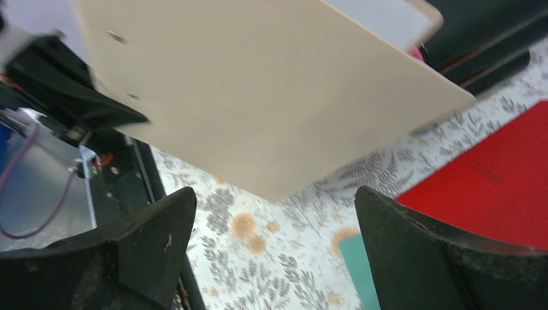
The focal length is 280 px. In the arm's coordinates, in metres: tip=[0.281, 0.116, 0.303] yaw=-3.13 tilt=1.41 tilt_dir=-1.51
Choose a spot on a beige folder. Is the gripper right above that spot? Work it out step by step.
Beige folder: pixel (258, 90)
Spot straight below the gripper: (338, 270)
Error right in the picture ≈ -0.018 m
Error up in the picture ≈ 0.093 m
Picture right, in the arm's axes = (cos(yaw), sin(yaw)) = (cos(-3.13), sin(-3.13)) = (-1.000, -0.012)
Picture up, in the arm's axes = (-sin(yaw), cos(yaw)) = (0.012, -1.000)
Move = error right * picture right + error up * picture up = -0.018 * (-1.000, -0.012) + 0.093 * (0.012, -1.000) = (0.019, -0.093) m
Target = tip + move = (0.281, 0.116) + (0.019, -0.093) = (0.300, 0.023) m
Length of the move = sqrt(0.019^2 + (-0.093)^2) = 0.095 m
Lined up (within 0.02 m)? 0.095 >= 0.02, so no
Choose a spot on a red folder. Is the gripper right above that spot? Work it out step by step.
Red folder: pixel (497, 181)
Spot straight below the gripper: (338, 270)
Error right in the picture ≈ 0.227 m
Error up in the picture ≈ 0.100 m
Picture right, in the arm's axes = (cos(yaw), sin(yaw)) = (cos(-3.13), sin(-3.13)) = (-1.000, -0.012)
Picture up, in the arm's axes = (-sin(yaw), cos(yaw)) = (0.012, -1.000)
Move = error right * picture right + error up * picture up = 0.227 * (-1.000, -0.012) + 0.100 * (0.012, -1.000) = (-0.226, -0.103) m
Target = tip + move = (0.281, 0.116) + (-0.226, -0.103) = (0.055, 0.013) m
Length of the move = sqrt((-0.226)^2 + (-0.103)^2) = 0.248 m
Lined up (within 0.02 m)? 0.248 >= 0.02, so no
